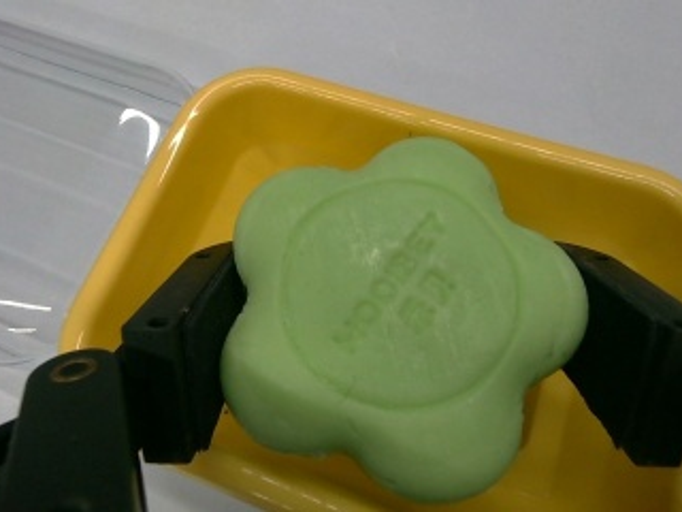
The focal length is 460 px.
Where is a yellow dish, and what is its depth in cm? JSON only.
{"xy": [269, 122], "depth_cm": 12.4}
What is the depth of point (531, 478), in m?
0.114
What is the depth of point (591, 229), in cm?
11.6
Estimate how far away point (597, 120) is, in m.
0.147
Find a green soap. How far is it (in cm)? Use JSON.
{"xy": [414, 314], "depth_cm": 6.7}
